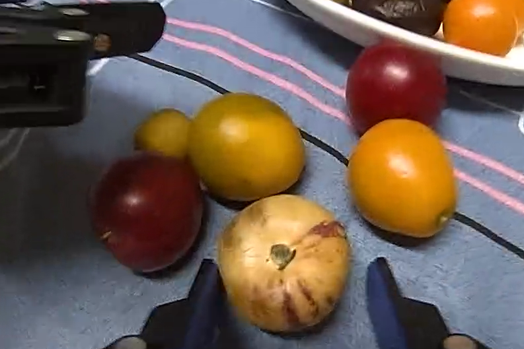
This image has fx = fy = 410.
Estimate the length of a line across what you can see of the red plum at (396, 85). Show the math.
True size ≈ 4.0 cm
Edge pixels: (345, 92), (446, 80)
Size in pixels = √((446 − 345)² + (92 − 80)²) = 102 px
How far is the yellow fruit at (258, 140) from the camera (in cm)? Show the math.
True size ≈ 3.7 cm
Edge pixels: (192, 163), (297, 128)
Size in pixels = √((297 − 192)² + (163 − 128)²) = 111 px
Depth = focal length × true size / size in pixels = 410 × 3.7 / 111 = 13.7 cm
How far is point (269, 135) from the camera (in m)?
0.13
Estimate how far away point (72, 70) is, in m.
0.07
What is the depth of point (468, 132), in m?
0.17
